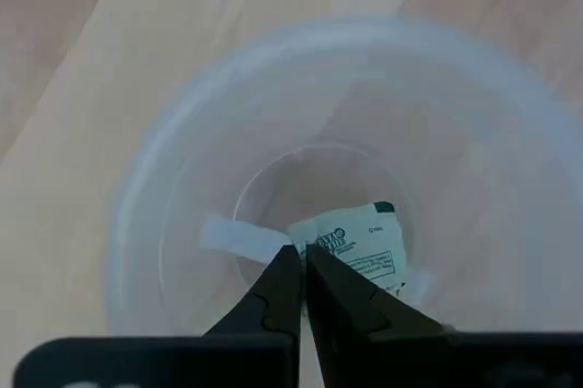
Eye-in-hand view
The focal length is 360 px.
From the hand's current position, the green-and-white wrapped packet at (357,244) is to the right.
